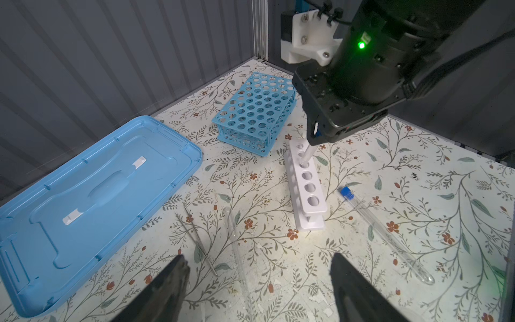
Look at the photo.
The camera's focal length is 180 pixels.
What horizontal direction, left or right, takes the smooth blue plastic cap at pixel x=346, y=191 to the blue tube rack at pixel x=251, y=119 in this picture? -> Left.
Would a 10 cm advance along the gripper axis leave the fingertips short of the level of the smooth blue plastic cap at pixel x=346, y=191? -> Yes.
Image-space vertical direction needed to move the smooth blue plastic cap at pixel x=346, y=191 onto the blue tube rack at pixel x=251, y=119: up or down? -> Up.
